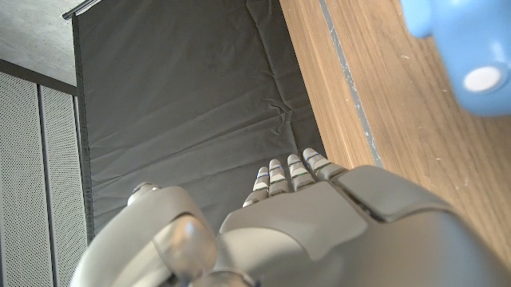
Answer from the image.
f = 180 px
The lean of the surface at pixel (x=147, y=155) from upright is 1°.
